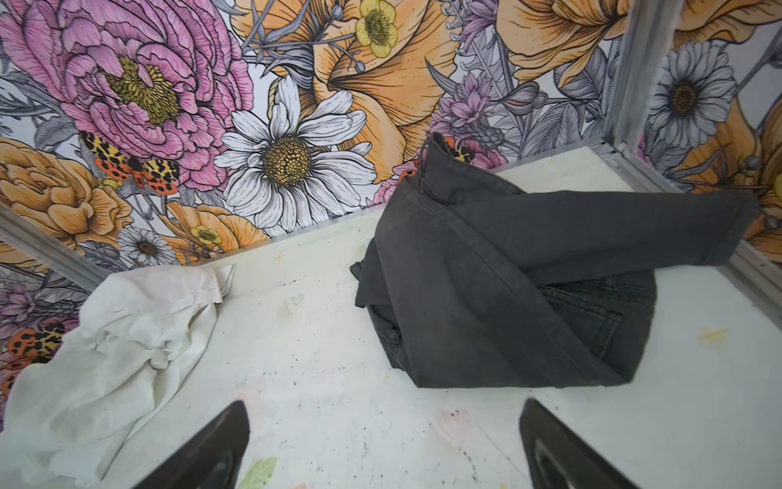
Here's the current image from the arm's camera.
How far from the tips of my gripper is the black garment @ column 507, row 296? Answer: Approximately 195 mm.
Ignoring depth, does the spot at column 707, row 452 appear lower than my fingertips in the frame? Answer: Yes.
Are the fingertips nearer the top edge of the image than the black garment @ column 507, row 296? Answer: No.
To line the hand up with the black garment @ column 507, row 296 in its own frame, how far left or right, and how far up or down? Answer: Right 117 mm, down 55 mm.
